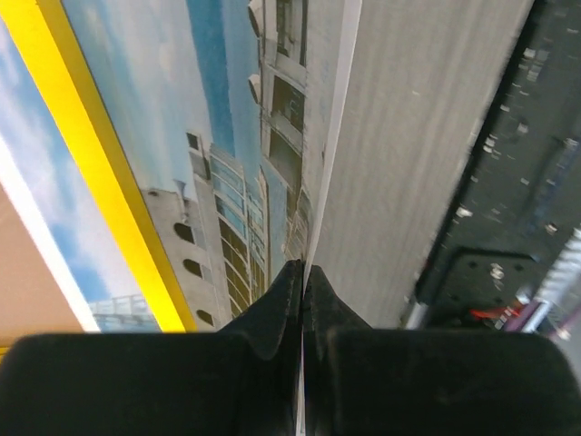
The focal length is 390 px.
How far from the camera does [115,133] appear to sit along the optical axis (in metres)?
0.247

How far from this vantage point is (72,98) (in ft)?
0.705

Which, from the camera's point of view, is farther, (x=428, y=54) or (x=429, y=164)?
(x=429, y=164)

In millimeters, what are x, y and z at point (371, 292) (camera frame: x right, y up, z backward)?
(72, -65, -344)

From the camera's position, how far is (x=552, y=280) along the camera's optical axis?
33.0 centimetres

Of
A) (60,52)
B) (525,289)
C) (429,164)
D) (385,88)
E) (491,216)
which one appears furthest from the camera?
(525,289)

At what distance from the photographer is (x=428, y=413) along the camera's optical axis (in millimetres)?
29

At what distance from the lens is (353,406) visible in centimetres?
3.0

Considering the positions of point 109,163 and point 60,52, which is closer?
point 60,52

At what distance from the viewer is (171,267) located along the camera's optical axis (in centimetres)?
31.2

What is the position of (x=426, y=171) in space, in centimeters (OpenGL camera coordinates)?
(9.4, 3.2, -26.8)

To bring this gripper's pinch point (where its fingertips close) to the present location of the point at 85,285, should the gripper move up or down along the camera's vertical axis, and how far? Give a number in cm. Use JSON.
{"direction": "down", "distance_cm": 3.7}

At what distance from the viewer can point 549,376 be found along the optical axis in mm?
30

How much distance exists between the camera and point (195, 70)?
0.223 meters

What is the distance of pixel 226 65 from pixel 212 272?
15.9 cm

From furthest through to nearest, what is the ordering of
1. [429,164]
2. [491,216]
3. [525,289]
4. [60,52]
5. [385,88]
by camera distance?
[525,289]
[491,216]
[429,164]
[385,88]
[60,52]

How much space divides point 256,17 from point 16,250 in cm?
25.2

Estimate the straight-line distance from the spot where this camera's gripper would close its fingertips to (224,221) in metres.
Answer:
0.141

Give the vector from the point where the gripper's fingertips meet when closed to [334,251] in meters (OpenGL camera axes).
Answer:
(0.031, -0.008, -0.164)

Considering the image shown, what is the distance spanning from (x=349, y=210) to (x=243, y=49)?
5.25 inches

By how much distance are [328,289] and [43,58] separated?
0.191m

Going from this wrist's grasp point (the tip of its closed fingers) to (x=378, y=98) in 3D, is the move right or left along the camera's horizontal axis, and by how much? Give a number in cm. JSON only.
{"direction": "right", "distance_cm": 4.9}

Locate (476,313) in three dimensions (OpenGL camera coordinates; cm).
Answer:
(16.7, -8.6, -34.3)

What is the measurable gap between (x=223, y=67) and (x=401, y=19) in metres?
0.101

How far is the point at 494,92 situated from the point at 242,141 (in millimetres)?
157

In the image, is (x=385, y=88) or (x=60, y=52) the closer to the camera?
(x=60, y=52)

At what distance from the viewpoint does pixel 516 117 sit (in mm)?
243
